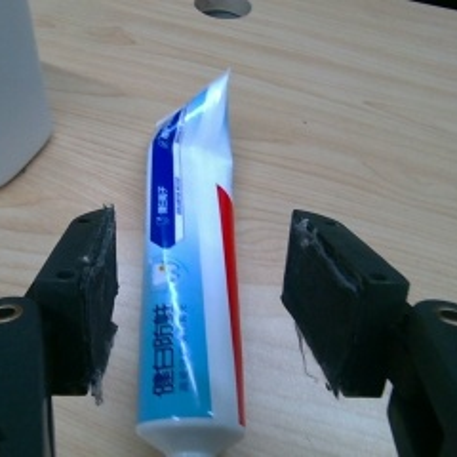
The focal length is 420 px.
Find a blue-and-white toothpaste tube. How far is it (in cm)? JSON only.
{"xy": [191, 362], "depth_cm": 13.8}
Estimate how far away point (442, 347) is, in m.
0.060
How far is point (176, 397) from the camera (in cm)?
13.2
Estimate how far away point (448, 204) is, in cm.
23.2
